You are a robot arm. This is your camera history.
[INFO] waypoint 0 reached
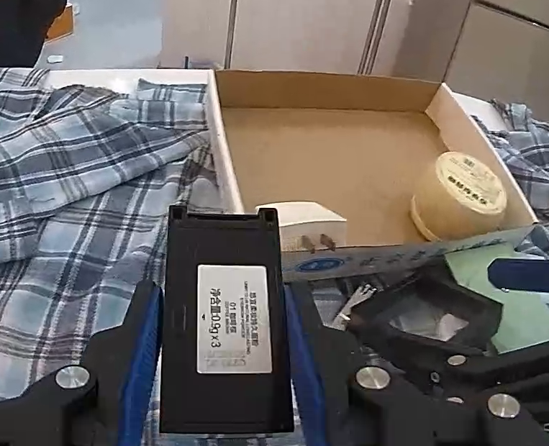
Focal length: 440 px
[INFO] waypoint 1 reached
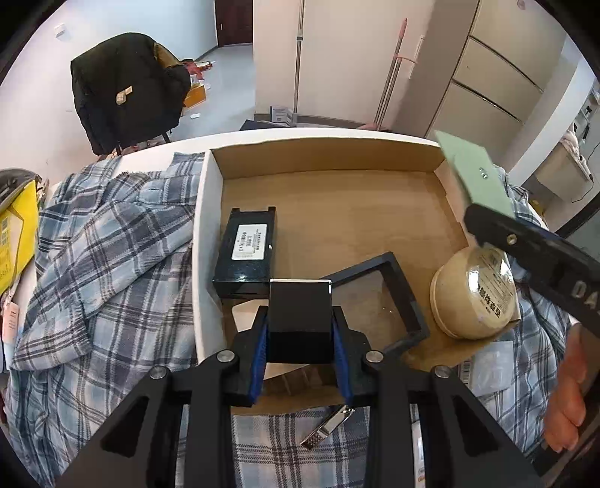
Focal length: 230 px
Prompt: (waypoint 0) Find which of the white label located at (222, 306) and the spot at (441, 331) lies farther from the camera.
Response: the spot at (441, 331)

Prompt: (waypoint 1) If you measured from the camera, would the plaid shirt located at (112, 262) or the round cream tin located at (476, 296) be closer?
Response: the round cream tin

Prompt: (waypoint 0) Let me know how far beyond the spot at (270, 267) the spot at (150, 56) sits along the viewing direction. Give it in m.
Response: 1.760m

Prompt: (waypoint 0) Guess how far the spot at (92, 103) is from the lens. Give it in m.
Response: 0.354m

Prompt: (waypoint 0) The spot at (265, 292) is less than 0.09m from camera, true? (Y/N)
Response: N

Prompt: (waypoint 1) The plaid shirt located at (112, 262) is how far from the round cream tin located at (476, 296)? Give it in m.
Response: 0.286m

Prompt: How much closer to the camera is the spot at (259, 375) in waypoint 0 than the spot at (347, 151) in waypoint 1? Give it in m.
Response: 0.079m

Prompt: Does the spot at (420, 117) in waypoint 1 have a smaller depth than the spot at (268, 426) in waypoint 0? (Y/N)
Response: N

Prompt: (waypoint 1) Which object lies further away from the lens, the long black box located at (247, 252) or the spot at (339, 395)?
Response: the long black box located at (247, 252)

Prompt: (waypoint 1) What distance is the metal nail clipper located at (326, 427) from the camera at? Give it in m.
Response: 0.119m

